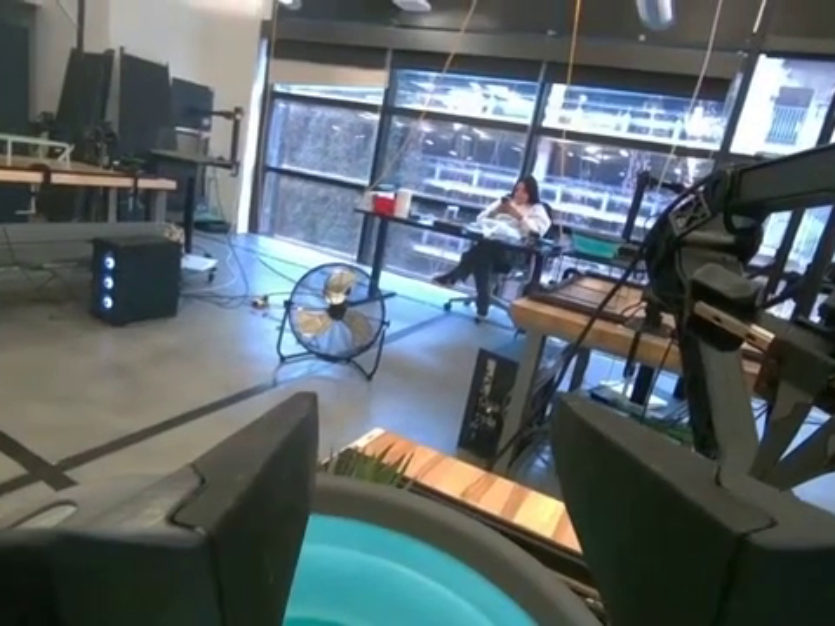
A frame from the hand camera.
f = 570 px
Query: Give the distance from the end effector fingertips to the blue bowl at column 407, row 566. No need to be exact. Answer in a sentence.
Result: The Euclidean distance from the gripper fingertips to the blue bowl at column 407, row 566 is 16 cm.
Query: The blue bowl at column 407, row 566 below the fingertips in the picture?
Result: Yes.
